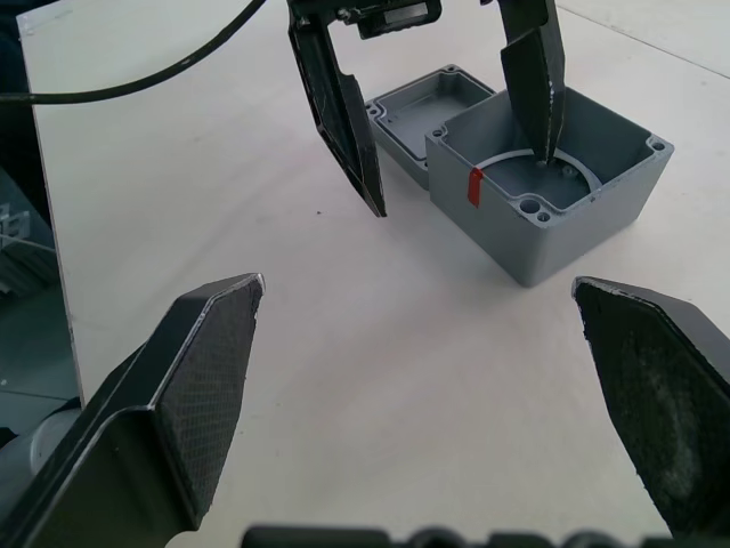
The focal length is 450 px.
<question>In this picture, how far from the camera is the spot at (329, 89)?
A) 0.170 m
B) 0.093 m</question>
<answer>A) 0.170 m</answer>
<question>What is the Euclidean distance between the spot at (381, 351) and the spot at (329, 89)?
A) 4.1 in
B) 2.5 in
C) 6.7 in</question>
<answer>A) 4.1 in</answer>
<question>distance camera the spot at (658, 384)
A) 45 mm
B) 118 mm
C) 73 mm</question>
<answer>C) 73 mm</answer>
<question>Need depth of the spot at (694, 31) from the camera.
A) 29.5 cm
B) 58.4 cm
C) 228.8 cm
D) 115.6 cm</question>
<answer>A) 29.5 cm</answer>
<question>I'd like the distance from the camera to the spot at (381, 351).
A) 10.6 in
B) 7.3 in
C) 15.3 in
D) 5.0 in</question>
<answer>B) 7.3 in</answer>
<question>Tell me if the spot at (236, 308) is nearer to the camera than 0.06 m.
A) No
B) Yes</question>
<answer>A) No</answer>
